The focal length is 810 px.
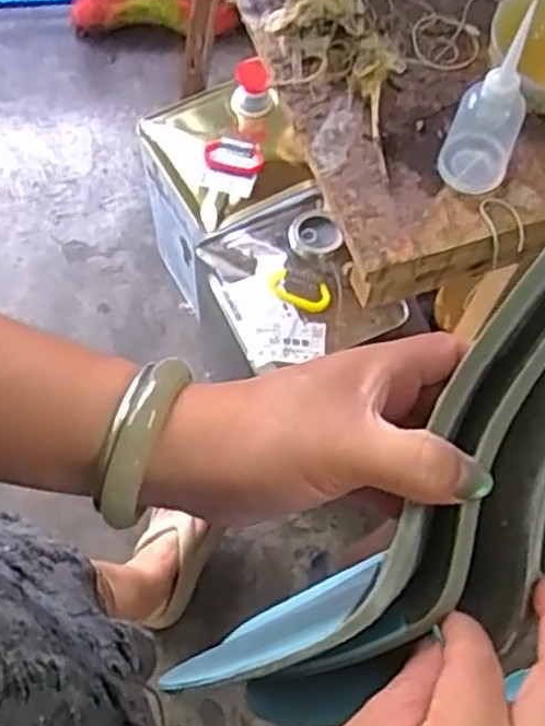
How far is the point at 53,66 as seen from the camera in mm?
1769

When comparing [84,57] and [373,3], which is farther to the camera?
[84,57]

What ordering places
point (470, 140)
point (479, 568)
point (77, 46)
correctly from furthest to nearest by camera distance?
point (77, 46), point (470, 140), point (479, 568)

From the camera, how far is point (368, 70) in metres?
0.839

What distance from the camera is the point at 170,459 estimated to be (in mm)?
293

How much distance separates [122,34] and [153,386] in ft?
5.612

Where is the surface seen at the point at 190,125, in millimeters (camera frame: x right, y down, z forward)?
(-128, -370, 1282)

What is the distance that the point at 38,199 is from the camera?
161.6 centimetres

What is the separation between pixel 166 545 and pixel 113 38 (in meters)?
1.167

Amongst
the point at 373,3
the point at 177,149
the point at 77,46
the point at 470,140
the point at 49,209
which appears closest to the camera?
the point at 470,140

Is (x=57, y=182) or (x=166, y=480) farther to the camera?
(x=57, y=182)

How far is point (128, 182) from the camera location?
5.402ft

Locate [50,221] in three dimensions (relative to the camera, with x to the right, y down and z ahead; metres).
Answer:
(-0.437, -0.279, 1.601)

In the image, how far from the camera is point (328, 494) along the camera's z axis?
0.283 meters

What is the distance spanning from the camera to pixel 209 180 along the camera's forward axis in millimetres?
1238

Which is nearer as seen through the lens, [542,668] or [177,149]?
[542,668]

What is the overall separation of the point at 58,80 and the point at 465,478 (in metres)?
1.698

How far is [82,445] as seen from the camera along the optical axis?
0.296m

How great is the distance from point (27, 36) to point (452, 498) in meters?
1.778

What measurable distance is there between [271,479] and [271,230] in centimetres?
93.8

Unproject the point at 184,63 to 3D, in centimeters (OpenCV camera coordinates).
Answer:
(-18.2, -61.6, 169.9)

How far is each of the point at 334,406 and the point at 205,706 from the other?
1.091 metres

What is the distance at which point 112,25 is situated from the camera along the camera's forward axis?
178.9 cm
